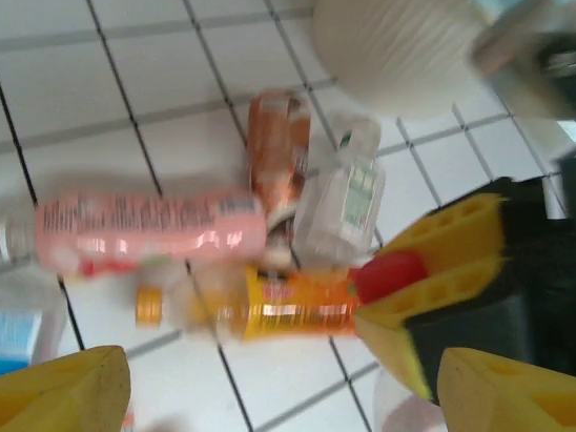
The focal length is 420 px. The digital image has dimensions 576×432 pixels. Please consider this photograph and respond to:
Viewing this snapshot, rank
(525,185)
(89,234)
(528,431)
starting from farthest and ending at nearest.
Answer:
1. (89,234)
2. (525,185)
3. (528,431)

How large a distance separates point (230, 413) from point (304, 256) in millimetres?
155

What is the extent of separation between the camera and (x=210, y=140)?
1.359ft

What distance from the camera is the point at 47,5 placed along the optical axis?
397 millimetres

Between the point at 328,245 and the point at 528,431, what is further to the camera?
the point at 328,245

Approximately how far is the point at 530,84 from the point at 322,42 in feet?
1.368

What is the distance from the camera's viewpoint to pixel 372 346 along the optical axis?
161 millimetres

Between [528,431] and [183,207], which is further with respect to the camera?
[183,207]

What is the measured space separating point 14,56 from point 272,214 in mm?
278

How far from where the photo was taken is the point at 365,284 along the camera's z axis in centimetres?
17.0

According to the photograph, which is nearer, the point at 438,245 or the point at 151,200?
the point at 438,245

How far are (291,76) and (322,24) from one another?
0.228 ft

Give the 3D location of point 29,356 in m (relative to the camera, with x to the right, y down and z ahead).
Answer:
(-0.165, 0.090, 0.260)

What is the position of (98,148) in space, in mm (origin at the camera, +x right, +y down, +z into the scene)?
(-172, -61, 372)

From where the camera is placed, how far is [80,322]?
324mm

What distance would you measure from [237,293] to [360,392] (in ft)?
0.522

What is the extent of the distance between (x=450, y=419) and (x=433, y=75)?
1.293ft

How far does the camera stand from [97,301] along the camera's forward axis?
333 millimetres

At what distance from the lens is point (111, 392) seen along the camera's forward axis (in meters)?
0.085

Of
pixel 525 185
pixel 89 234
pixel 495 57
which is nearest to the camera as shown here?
pixel 495 57

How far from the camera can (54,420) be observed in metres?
0.064

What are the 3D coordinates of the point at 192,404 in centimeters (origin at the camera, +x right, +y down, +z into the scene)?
(-7.7, 15.3, 33.5)

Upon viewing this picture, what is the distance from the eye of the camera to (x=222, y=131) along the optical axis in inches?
16.60
